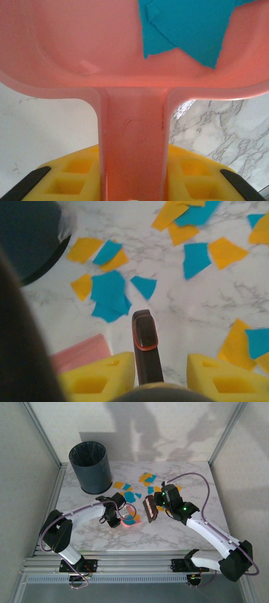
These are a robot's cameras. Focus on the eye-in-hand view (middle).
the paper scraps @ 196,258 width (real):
4.2 cm.
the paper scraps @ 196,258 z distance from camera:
35.8 cm.
